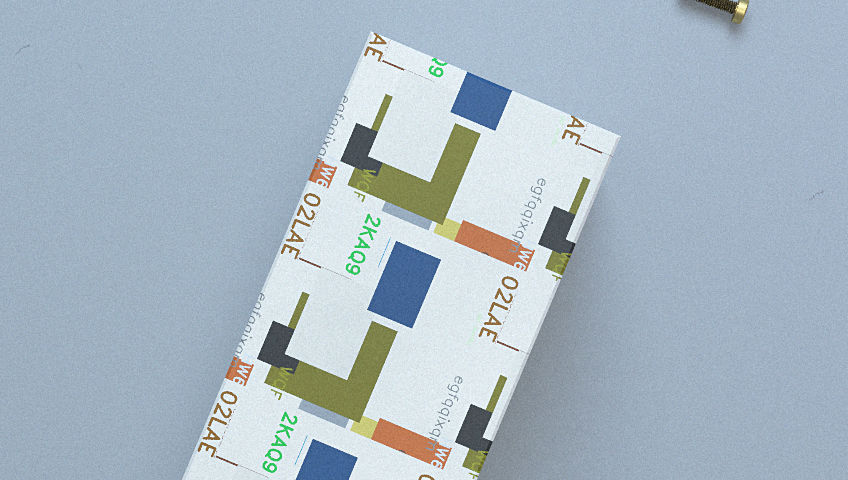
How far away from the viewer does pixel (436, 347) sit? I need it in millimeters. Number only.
575

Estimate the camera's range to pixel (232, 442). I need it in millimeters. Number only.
575

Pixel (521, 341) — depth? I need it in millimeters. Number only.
575

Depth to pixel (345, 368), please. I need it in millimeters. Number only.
575

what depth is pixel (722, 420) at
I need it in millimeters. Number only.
652

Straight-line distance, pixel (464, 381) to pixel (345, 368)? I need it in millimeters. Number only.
30

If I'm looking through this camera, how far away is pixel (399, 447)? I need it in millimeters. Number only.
575

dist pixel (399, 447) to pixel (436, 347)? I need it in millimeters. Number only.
26

